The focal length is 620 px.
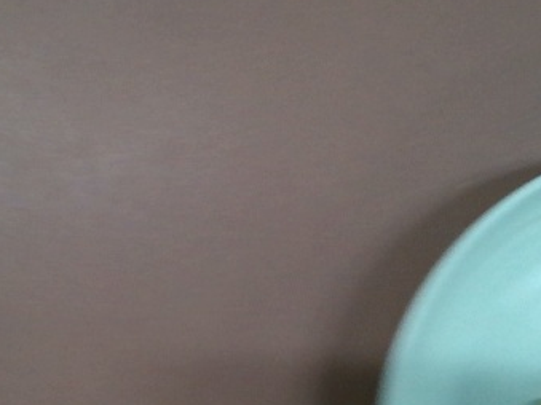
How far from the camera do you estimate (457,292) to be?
215 mm

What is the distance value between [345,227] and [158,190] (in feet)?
0.23

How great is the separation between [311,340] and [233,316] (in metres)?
0.03

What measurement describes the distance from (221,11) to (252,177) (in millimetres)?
63

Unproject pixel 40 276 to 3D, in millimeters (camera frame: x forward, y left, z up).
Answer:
(226, 88, -28)

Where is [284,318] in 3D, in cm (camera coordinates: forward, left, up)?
(22.8, -0.5, -4.3)

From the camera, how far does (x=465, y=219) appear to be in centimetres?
23.5

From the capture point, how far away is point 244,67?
0.779ft

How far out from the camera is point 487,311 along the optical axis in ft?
0.73

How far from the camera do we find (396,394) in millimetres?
203

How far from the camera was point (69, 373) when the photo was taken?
0.22 m

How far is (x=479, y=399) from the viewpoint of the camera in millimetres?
222

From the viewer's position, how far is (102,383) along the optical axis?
0.732ft

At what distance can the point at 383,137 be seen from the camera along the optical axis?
0.24m

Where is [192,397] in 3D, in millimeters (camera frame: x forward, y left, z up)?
(224, 29, -73)

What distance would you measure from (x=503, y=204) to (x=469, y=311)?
0.129ft

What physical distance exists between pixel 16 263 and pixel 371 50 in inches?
6.10
